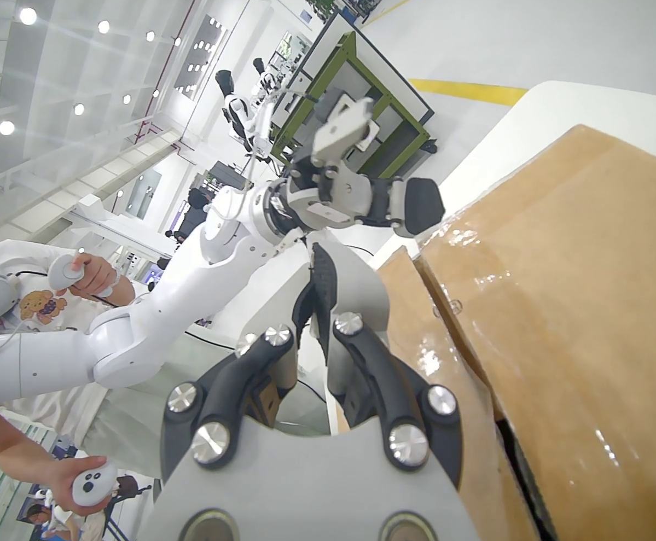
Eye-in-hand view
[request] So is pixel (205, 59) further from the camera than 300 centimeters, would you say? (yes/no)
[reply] Yes
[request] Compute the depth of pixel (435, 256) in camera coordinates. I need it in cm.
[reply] 18.6
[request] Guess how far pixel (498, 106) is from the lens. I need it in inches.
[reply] 47.4
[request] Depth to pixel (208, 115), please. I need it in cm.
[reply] 525.7
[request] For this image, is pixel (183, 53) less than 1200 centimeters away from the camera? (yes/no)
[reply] Yes
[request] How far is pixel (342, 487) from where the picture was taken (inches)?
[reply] 2.1
